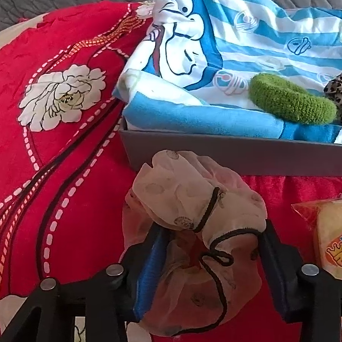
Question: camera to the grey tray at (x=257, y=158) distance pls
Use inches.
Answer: 5.5 inches

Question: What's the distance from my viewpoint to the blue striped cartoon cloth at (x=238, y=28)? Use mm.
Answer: 250 millimetres

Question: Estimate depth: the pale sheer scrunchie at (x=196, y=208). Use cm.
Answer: 9.5 centimetres

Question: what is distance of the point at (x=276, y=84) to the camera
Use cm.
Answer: 14.9 centimetres

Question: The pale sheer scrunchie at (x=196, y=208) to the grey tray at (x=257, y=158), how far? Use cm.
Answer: 6.7 centimetres

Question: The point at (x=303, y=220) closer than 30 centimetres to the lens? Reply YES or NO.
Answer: YES

